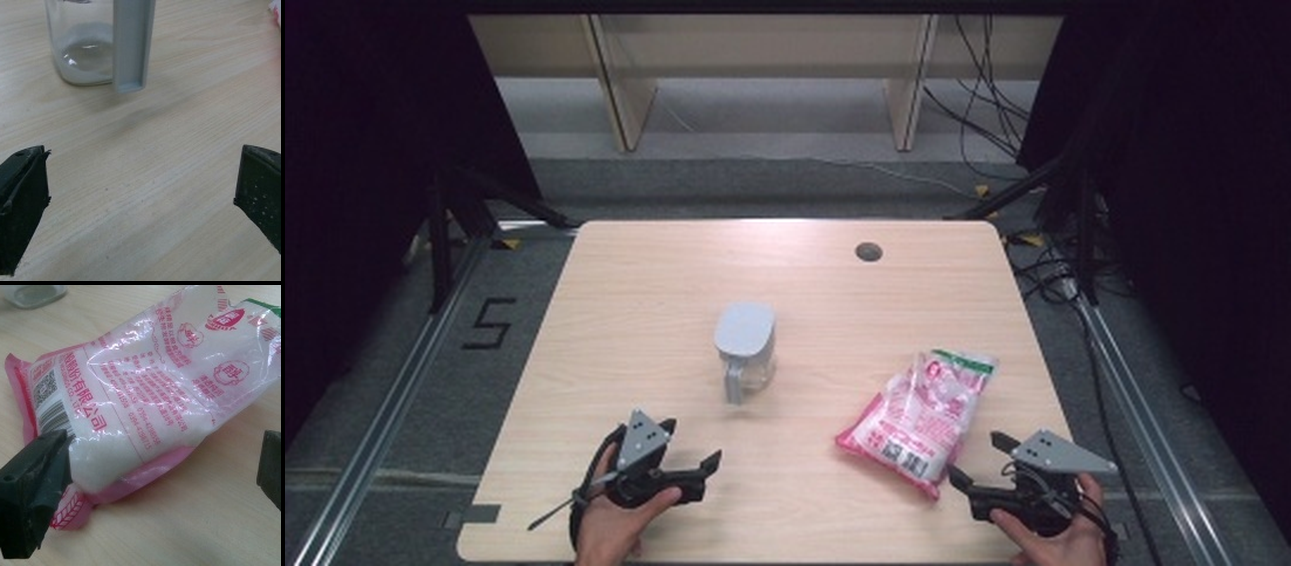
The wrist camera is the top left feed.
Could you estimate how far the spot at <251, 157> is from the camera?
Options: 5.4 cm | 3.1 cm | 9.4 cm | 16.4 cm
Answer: 9.4 cm
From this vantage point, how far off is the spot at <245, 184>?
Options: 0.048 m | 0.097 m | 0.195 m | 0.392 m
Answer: 0.097 m
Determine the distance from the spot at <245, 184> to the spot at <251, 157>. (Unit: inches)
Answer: 0.4 in
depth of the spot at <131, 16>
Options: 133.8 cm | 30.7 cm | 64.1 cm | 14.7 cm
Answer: 14.7 cm
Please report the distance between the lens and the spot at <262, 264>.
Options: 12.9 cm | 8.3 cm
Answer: 12.9 cm
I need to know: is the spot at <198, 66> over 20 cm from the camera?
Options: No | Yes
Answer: Yes
